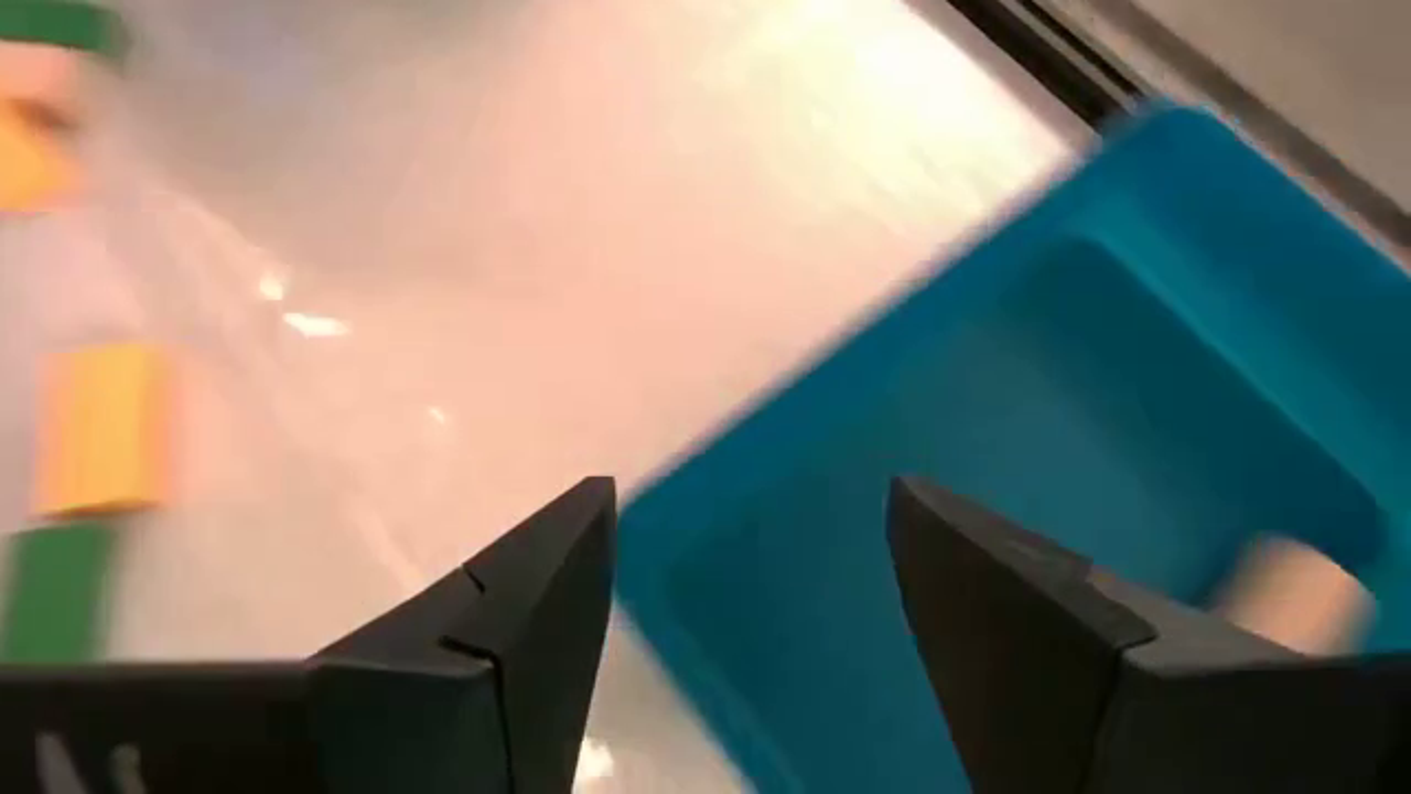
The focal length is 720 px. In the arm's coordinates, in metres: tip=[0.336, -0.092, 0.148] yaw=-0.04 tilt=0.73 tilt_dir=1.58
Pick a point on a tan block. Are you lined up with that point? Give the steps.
Tan block: pixel (1293, 585)
Spot straight below the gripper: (748, 601)
Error right in the picture ≈ 0.172 m
Error up in the picture ≈ 0.002 m
Picture right, in the arm's axes = (cos(yaw), sin(yaw)) = (cos(-0.04), sin(-0.04)) = (0.999, -0.040)
Picture up, in the arm's axes = (-sin(yaw), cos(yaw)) = (0.040, 0.999)
Move = error right × picture right + error up × picture up = 0.172 × (0.999, -0.040) + 0.002 × (0.040, 0.999) = (0.172, -0.005) m
New position = tip + move = (0.336, -0.092) + (0.172, -0.005) = (0.508, -0.097) m
Length of the move = √(0.172² + (-0.005)²) = 0.172 m
Lined up (within 0.02 m)? 0.172 ≥ 0.02, so no
